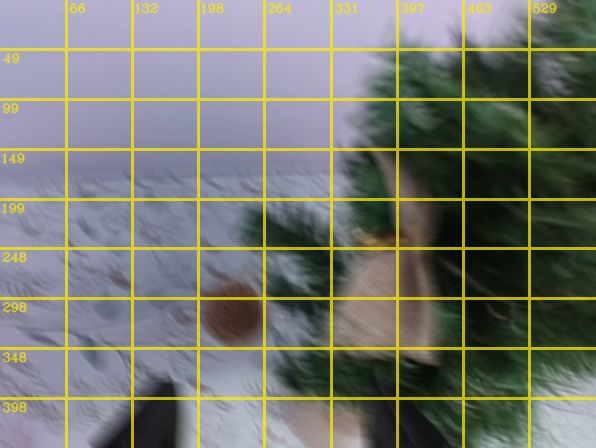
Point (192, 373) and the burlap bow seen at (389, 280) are 0.260 meters apart.
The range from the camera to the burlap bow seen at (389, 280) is 0.132 meters.
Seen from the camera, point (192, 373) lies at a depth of 0.327 meters.
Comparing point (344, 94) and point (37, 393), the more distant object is point (344, 94).
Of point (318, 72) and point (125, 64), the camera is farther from point (318, 72).
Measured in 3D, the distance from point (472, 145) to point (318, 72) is 0.475 meters.
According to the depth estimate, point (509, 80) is 0.135 meters from the camera.
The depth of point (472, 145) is 0.138 meters.
